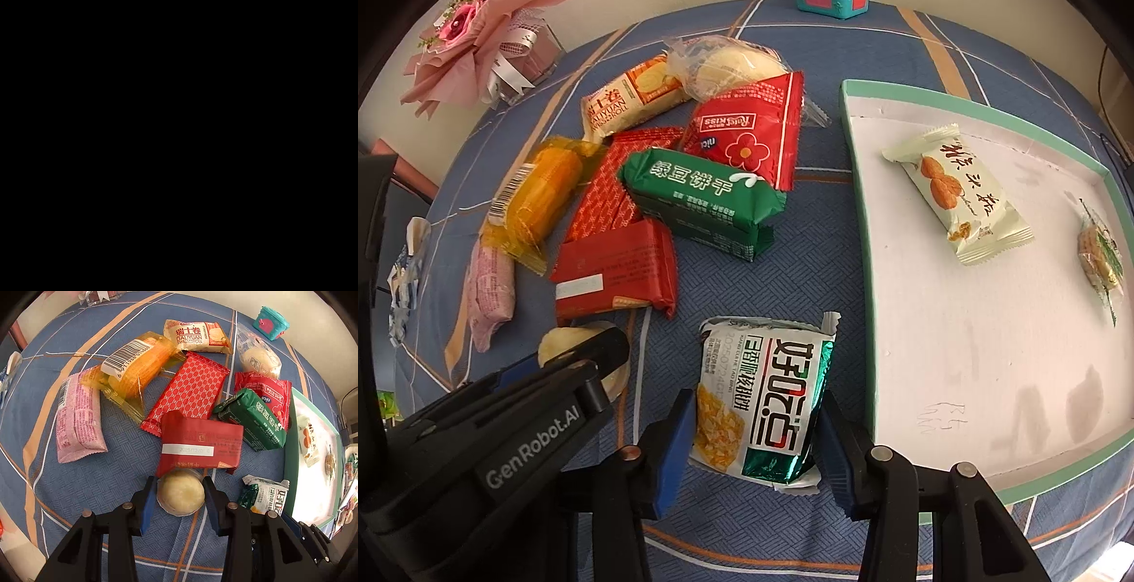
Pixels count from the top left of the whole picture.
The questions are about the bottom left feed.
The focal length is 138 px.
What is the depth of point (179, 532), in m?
0.12
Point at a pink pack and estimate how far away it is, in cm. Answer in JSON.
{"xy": [75, 420], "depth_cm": 9.1}
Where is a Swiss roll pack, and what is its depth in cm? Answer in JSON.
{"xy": [194, 337], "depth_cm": 13.5}
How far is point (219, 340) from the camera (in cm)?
14.4
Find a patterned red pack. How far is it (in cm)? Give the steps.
Pixel: (190, 391)
Edges: (166, 387), (210, 415)
Apparent size = √((210 − 166)² + (415 − 387)²) = 52 px
Real size ≈ 5.4 cm
Distance from the camera = focal length × real size / apparent size = 138 × 5.4 / 52 = 14.3 cm
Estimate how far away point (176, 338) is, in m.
0.14
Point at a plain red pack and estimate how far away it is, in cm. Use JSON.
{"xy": [201, 447], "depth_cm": 10.7}
